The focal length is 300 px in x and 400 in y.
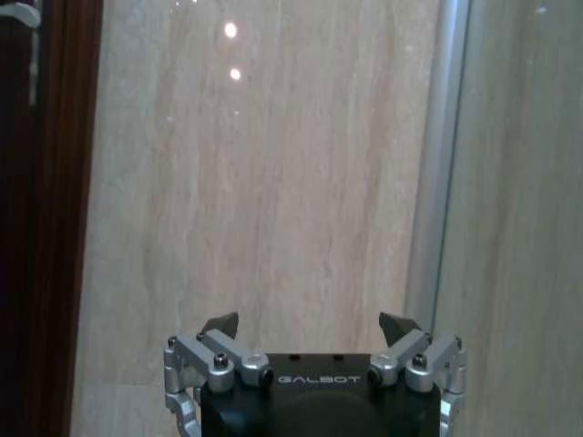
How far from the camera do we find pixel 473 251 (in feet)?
1.71

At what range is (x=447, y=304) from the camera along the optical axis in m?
0.51

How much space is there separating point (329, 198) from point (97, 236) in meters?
0.34

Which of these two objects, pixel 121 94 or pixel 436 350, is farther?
pixel 121 94

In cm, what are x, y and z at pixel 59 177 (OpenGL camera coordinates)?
(-31.0, 4.4, -38.4)

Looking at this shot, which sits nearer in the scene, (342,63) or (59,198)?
(59,198)

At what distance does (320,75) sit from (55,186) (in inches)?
15.35

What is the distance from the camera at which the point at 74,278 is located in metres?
0.39

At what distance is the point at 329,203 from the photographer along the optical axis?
18.62 inches

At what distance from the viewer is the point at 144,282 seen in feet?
1.41

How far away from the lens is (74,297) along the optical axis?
395 mm

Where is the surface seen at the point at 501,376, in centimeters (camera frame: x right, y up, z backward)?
(38.9, -21.7, -54.4)

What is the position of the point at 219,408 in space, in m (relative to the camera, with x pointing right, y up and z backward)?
(-0.028, -0.053, -0.111)

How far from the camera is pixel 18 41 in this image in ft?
1.53

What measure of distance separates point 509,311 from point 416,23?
1.408 ft

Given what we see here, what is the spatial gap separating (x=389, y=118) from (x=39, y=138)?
50.4 centimetres

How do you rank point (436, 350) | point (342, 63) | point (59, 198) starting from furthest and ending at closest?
point (342, 63)
point (59, 198)
point (436, 350)

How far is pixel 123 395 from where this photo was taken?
1.413ft

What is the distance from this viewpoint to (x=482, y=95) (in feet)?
1.65

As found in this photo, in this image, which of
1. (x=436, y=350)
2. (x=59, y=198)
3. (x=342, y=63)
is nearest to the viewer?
(x=436, y=350)

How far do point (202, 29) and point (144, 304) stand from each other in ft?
1.03

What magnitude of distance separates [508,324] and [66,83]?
30.47 inches

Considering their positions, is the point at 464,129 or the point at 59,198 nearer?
the point at 59,198
